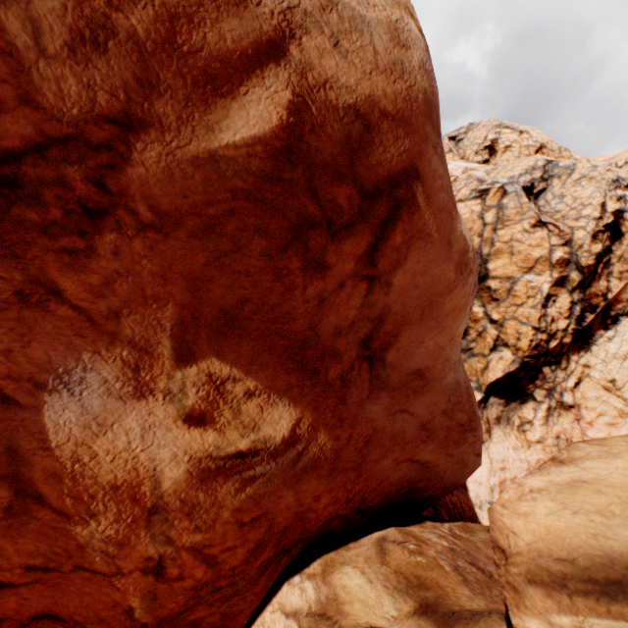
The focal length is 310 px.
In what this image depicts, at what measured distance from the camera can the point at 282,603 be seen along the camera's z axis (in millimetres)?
5191

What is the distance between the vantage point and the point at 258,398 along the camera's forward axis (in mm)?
4555

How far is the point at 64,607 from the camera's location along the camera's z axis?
4.24 meters

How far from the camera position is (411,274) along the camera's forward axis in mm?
5016

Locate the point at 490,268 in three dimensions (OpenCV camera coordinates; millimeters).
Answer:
(12805, -3317, 22828)

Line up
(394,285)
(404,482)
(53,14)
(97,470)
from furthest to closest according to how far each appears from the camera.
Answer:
(404,482) > (394,285) > (97,470) > (53,14)

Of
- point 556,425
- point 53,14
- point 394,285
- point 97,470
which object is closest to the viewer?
point 53,14

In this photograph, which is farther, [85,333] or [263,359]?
[263,359]

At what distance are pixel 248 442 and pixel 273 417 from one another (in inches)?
18.8

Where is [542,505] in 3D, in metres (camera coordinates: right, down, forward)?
(2.41, 2.03, 3.32)

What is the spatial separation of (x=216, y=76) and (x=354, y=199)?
2009 millimetres

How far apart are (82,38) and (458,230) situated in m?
5.47

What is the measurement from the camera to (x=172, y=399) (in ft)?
13.4

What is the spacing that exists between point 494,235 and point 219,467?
970 inches

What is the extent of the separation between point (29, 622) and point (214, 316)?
476cm

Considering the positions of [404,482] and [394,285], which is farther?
[404,482]

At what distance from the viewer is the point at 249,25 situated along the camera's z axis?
3.26 m

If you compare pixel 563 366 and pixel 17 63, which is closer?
pixel 17 63

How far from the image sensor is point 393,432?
20.1 feet

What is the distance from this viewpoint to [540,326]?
20906 mm

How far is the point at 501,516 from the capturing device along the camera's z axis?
3.44 metres

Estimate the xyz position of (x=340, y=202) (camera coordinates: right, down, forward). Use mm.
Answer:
(334, -1428, 4027)

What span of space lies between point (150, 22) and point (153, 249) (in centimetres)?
216
